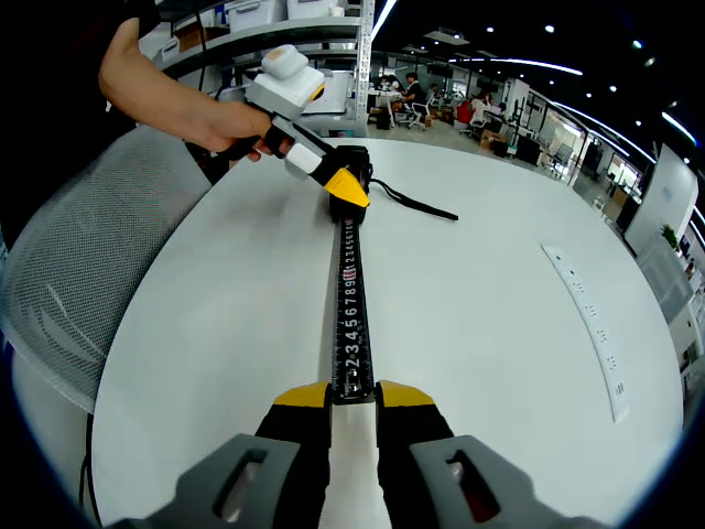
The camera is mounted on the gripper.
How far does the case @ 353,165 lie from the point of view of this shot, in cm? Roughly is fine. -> The case @ 353,165 sits about 25 centimeters away.
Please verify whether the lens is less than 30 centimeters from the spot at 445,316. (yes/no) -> yes
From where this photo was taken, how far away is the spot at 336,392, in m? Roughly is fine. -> The spot at 336,392 sits about 0.11 meters away.
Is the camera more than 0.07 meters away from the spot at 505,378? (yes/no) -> yes
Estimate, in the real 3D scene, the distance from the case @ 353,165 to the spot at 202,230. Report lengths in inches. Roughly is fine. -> I'd say 9 inches.
